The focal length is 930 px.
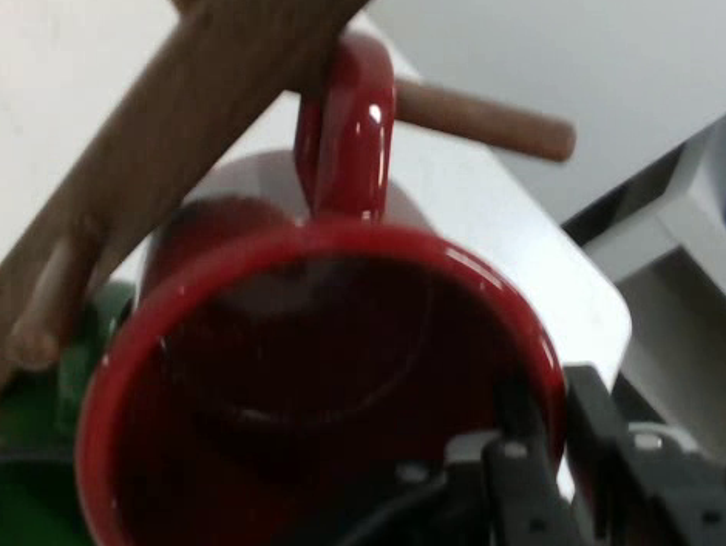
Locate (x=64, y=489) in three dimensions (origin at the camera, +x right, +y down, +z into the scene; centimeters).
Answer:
(-10.8, 7.8, 34.1)

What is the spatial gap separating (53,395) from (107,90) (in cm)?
28.1

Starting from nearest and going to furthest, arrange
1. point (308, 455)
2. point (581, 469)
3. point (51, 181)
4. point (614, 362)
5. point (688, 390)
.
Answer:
1. point (581, 469)
2. point (308, 455)
3. point (51, 181)
4. point (614, 362)
5. point (688, 390)

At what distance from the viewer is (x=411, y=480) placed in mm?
144

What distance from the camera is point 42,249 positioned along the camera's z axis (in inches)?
9.23

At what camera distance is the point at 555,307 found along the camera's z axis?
2.256ft

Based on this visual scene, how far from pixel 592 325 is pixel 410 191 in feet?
0.601

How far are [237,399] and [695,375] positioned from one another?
1.278 m

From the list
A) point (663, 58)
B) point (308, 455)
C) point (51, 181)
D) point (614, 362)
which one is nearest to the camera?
point (308, 455)

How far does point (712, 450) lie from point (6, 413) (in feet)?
4.068

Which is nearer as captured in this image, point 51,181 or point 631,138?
point 51,181

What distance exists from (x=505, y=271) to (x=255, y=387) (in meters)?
0.436

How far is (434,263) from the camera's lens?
0.171 m

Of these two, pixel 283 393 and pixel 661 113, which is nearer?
pixel 283 393

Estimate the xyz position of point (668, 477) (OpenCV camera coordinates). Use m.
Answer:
(0.046, 0.031, 0.139)

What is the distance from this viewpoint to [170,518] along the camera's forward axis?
8.31 inches

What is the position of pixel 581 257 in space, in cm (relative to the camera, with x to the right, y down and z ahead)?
(17.4, -1.2, 74.1)

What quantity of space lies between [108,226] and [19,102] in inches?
11.68

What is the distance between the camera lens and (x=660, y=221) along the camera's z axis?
1.164m

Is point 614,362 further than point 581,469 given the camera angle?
Yes

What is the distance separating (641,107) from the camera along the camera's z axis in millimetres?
1074

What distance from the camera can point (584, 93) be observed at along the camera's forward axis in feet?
3.549

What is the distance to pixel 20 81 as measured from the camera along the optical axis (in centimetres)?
49.1
